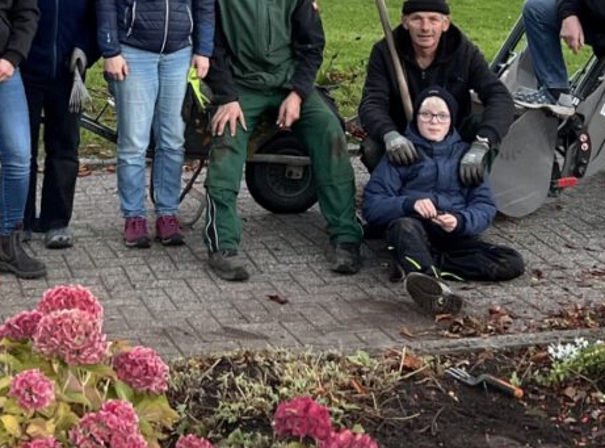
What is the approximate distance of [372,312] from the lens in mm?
6596

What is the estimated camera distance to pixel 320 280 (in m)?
7.07

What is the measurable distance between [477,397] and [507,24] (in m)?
9.06

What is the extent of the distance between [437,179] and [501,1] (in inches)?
334

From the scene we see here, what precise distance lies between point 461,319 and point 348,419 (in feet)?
4.91

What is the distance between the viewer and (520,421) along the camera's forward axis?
5122 millimetres

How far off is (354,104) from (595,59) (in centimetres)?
290

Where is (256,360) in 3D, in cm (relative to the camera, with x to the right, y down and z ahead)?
(-16, 48, 554)

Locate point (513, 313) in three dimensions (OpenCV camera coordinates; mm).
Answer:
(877, 370, 6646)

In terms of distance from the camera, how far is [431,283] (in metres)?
6.43

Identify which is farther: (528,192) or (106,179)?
(106,179)

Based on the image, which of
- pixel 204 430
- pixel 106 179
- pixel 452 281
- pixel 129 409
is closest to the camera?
pixel 129 409

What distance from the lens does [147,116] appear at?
7.38m

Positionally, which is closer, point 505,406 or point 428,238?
point 505,406

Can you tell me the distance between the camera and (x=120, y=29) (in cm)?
727

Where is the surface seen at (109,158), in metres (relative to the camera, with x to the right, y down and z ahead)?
(-1.16, -0.40, 9.47)

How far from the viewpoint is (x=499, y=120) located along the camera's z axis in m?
7.25

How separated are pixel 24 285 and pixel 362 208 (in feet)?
5.24

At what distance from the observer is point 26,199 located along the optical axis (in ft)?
24.0

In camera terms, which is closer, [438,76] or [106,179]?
[438,76]

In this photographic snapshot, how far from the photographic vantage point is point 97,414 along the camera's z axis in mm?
3563

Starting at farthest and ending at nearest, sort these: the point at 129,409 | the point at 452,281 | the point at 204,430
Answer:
the point at 452,281 > the point at 204,430 > the point at 129,409

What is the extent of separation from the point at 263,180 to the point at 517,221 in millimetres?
1334
